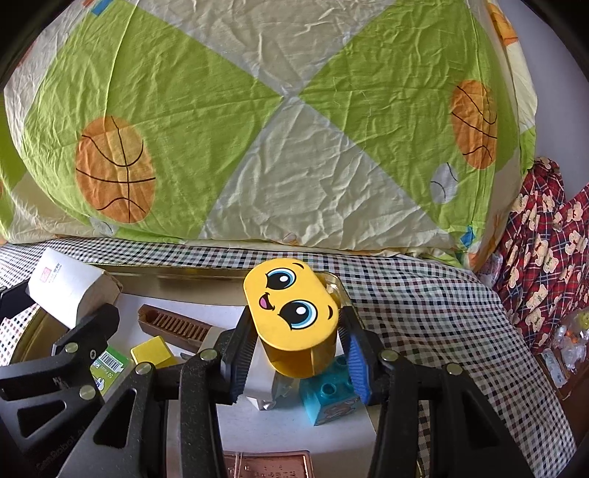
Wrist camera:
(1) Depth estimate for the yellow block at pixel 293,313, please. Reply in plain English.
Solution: Somewhere near 10.1 cm.
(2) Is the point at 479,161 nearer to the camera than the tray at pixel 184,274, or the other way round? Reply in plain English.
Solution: The tray at pixel 184,274 is nearer the lens.
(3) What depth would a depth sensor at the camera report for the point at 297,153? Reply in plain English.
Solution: The point at 297,153 sits about 25.3 cm away.
